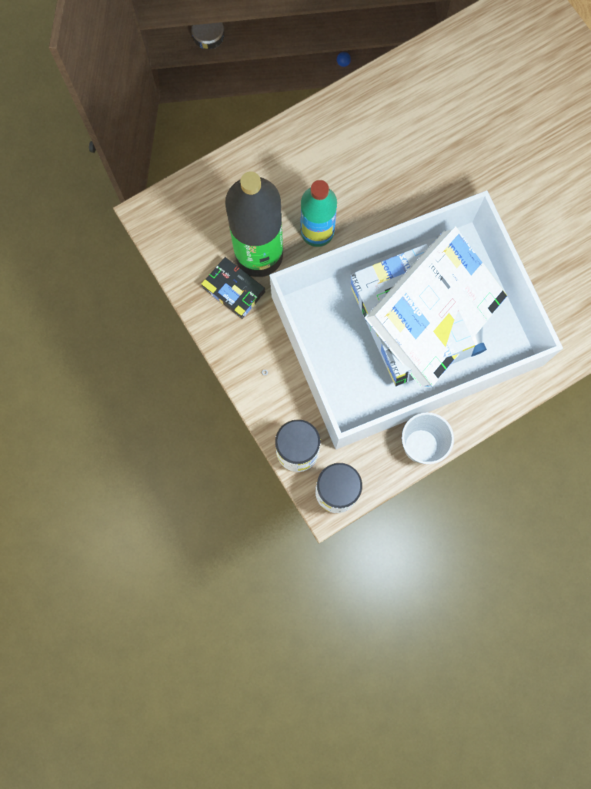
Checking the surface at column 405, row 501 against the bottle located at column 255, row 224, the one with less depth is the bottle located at column 255, row 224.
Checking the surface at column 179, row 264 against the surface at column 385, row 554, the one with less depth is the surface at column 179, row 264.
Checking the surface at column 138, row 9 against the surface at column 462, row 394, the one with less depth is the surface at column 462, row 394.
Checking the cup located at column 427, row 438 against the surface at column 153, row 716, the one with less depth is the cup located at column 427, row 438.
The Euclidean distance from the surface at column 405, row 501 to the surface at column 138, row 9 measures 1.40 meters.
